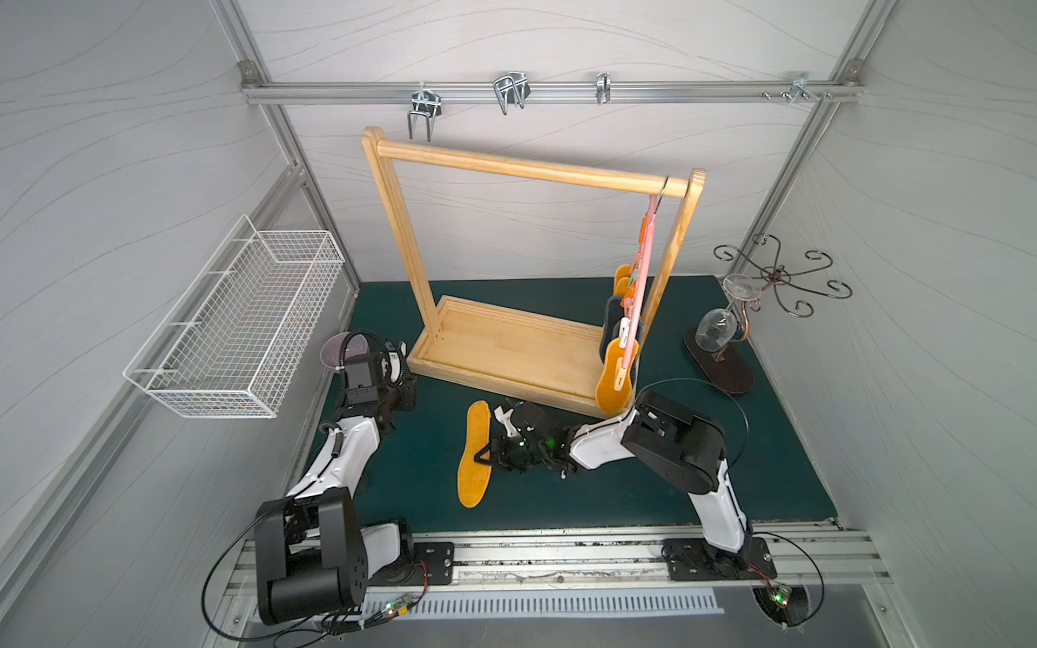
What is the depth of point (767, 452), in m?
0.908
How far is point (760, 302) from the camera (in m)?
0.866
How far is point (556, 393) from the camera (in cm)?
94.2
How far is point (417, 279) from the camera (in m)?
0.895
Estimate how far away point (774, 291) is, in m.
0.778
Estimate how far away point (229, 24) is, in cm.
72.5
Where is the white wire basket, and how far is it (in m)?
(237, 337), 0.703 m
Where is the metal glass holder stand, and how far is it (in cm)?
(732, 364), 103.6 cm
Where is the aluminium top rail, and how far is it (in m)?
(779, 90), 0.813 m
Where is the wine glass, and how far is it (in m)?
(716, 330), 0.870 m
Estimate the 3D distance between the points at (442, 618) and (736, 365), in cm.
87.4
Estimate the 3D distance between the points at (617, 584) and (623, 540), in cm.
7.9
